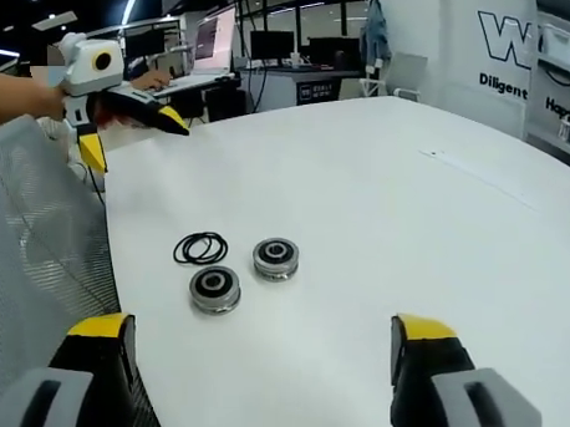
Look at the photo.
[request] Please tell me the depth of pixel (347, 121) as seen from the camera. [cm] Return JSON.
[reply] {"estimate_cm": 68.6}
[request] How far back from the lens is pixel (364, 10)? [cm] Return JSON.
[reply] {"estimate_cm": 264.2}
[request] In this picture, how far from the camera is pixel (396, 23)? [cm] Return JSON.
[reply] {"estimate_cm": 185.6}
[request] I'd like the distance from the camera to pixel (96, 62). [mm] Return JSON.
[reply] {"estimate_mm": 209}
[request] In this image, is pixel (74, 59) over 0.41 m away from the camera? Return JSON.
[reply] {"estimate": false}
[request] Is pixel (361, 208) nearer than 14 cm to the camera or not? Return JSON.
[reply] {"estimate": false}
